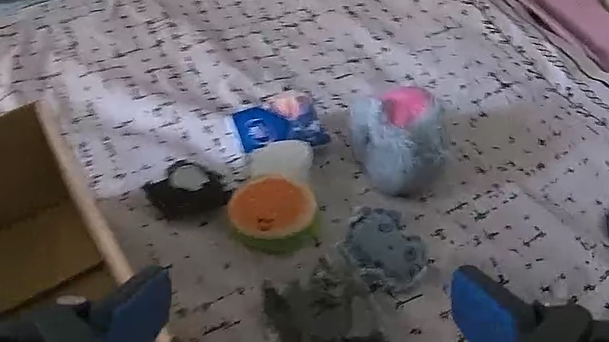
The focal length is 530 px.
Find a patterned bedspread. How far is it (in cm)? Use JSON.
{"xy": [249, 28], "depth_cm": 56.9}
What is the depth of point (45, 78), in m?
0.48
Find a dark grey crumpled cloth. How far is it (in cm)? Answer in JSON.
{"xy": [324, 325], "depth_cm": 30.2}
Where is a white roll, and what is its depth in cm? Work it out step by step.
Position in the image: (281, 161)
Opposite edges: (248, 157), (312, 164)
Span in the image = √((312 - 248)² + (164 - 157)²) = 64 px
Physical span ≈ 4.7 cm
Distance = focal length · physical span / span in the image = 530 · 4.7 / 64 = 38.9 cm
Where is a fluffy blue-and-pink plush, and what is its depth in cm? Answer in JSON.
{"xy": [399, 139], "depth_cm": 38.0}
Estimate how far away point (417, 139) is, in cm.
38.1
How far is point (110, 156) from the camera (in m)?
0.42
